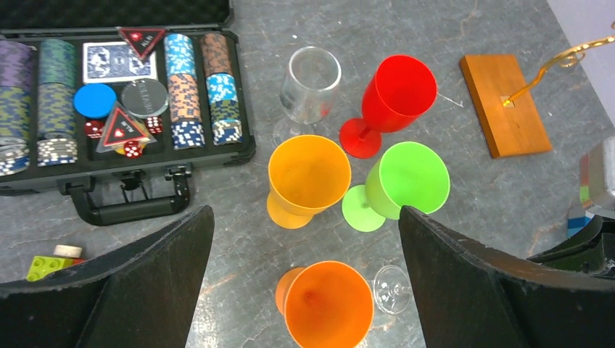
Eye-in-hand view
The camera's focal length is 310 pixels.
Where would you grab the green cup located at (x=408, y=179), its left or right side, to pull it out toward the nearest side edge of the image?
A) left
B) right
B
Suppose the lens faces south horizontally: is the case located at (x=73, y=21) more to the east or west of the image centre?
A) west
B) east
B
